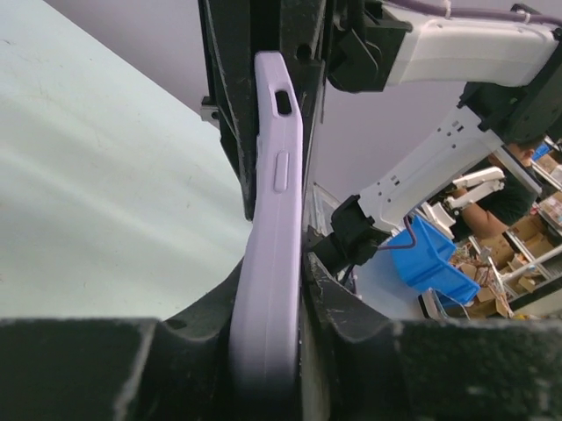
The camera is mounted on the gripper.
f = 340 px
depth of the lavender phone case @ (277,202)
9.9 cm.
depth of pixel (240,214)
56.3 cm.
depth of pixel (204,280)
41.8 cm.
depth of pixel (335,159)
82.8 cm.
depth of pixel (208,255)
45.1 cm.
